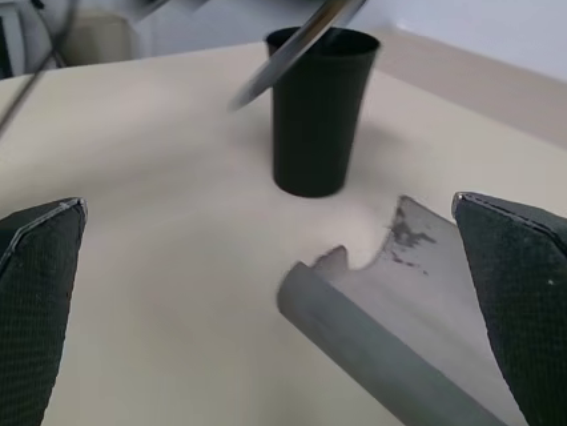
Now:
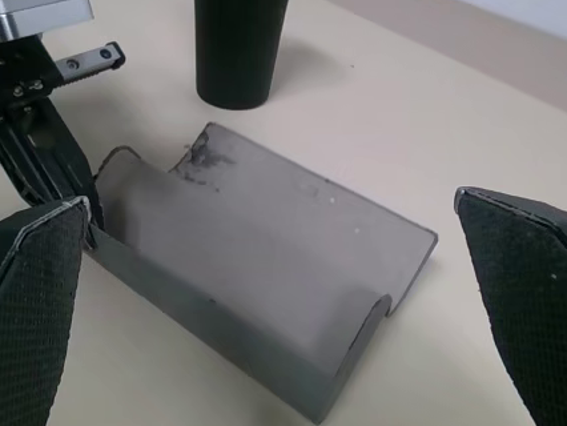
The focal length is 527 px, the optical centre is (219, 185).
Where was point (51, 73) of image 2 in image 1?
moved
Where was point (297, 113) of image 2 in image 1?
[376, 200]
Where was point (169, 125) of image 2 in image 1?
[248, 215]
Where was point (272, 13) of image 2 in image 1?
[349, 105]
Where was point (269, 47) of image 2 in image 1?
[346, 136]
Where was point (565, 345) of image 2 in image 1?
on the gripper
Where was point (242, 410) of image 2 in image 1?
out of view
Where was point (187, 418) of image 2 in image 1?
out of view
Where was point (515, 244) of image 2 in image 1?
on the gripper
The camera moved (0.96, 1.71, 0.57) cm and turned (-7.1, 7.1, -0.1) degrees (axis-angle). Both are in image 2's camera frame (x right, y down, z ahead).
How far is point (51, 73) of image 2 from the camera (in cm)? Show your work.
Same point in image 1: it moved, so can't triangulate
Depth ≈ 24.2 cm
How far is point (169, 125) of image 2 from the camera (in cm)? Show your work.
Same point in image 1: (248, 215)
Lens distortion: small
With the camera's turn undone = (248, 215) rotated by (7.1, -7.1, 0.1) degrees = (183, 150)
Disparity in y = 150 − 125 = 25 px
Pixels from centre = 150 − 185 = -35 px
Depth = (focal length × move down − pixels from centre × move ahead) / disparity = (527 × 1.71 − (-35) × 0.57) / 25 = (901.17 − (-19.95)) / 25 = 921.12 / 25 = 36.8 cm
